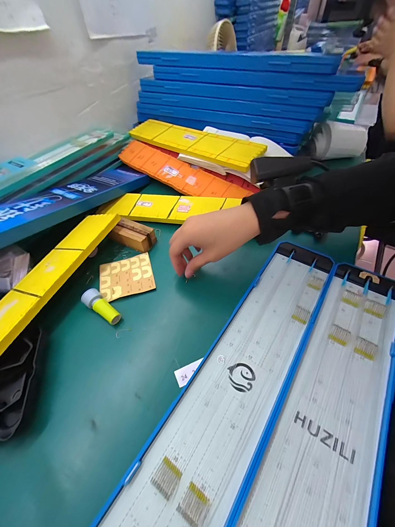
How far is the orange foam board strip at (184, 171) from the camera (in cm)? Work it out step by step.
Edge pixels: (127, 146), (242, 198)
True size ≈ 28.7 cm
Apparent size = √((242 - 127)² + (198 - 146)²) = 126 px
Focal length ≈ 210 px
Depth = focal length × true size / apparent size = 210 × 28.7 / 126 = 47.8 cm
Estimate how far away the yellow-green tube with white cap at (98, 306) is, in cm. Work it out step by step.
Edge pixels: (85, 291), (117, 323)
True size ≈ 6.3 cm
Apparent size = √((117 - 85)² + (323 - 291)²) = 45 px
Depth = focal length × true size / apparent size = 210 × 6.3 / 45 = 29.4 cm
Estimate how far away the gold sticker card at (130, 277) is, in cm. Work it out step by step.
Edge pixels: (99, 286), (152, 271)
True size ≈ 8.9 cm
Apparent size = √((152 - 99)² + (286 - 271)²) = 55 px
Depth = focal length × true size / apparent size = 210 × 8.9 / 55 = 34.0 cm
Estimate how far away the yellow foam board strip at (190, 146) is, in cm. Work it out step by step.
Edge pixels: (133, 128), (254, 158)
True size ≈ 29.2 cm
Apparent size = √((254 - 133)² + (158 - 128)²) = 125 px
Depth = focal length × true size / apparent size = 210 × 29.2 / 125 = 49.1 cm
